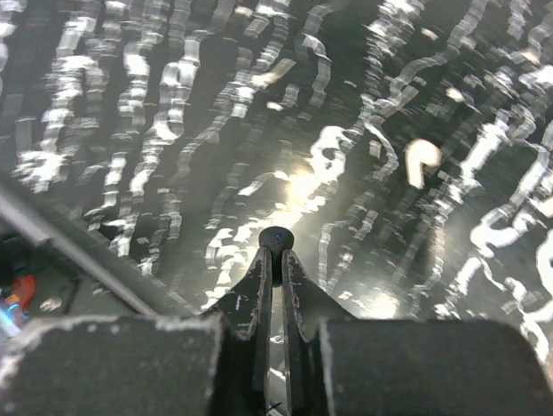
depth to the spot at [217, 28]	312 mm.
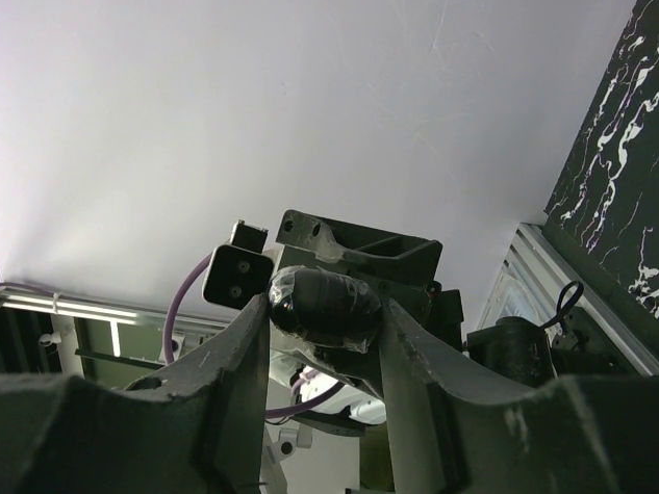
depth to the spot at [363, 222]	684 mm.
